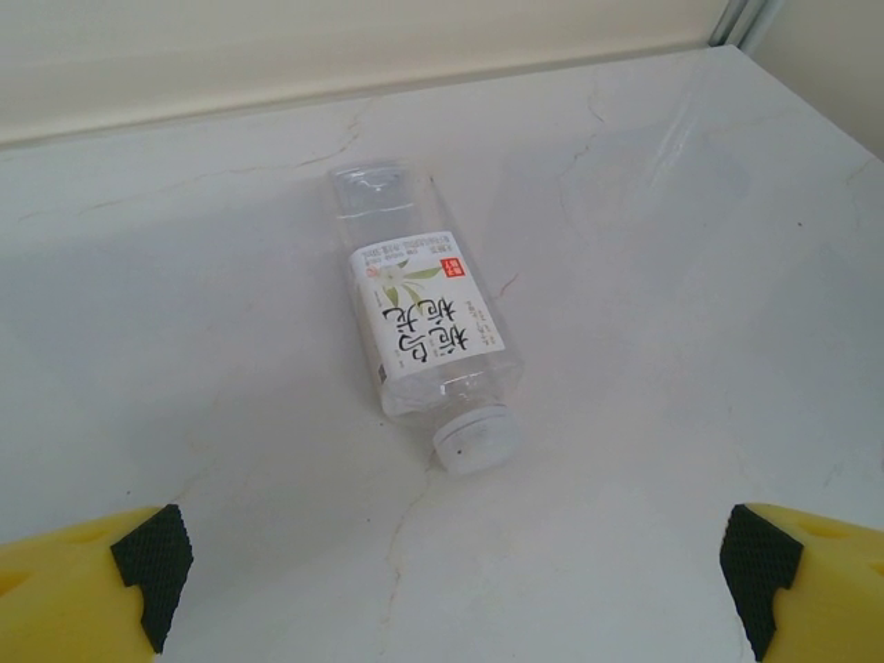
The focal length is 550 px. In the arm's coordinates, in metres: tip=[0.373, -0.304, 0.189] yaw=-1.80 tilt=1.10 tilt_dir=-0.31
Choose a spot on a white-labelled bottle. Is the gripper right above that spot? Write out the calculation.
White-labelled bottle: at (423, 332)
Where the gripper would land: (390, 654)
Error right in the image ≈ 0.005 m
Error up in the image ≈ 0.132 m
Image right, in the arm's axes = (cos(yaw), sin(yaw)) = (cos(-1.80), sin(-1.80)) = (-0.227, -0.974)
Image up, in the arm's axes = (-sin(yaw), cos(yaw)) = (0.974, -0.227)
Move = error right × image right + error up × image up = 0.005 × (-0.227, -0.974) + 0.132 × (0.974, -0.227) = (0.127, -0.035) m
Target = tip + move = (0.373, -0.304) + (0.127, -0.035) = (0.500, -0.339) m
Length of the move = √(0.127² + (-0.035)²) = 0.132 m
Lined up (within 0.02 m)? 0.132 ≥ 0.02, so no
